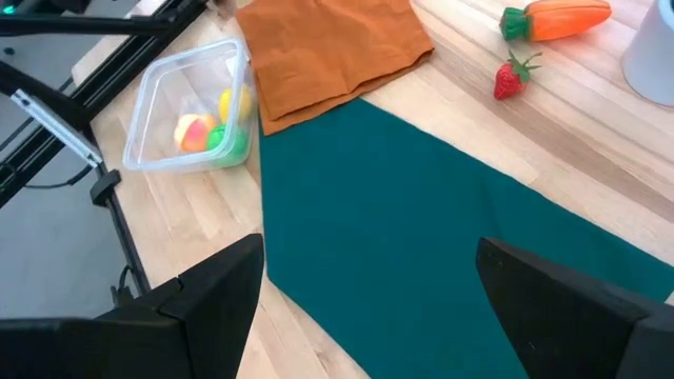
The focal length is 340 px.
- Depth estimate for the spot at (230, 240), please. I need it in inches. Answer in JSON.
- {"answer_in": 16.6}
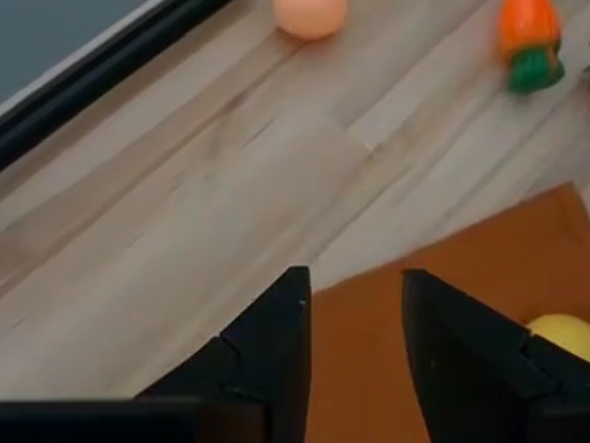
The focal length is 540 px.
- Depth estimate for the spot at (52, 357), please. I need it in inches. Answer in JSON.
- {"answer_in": 12.2}
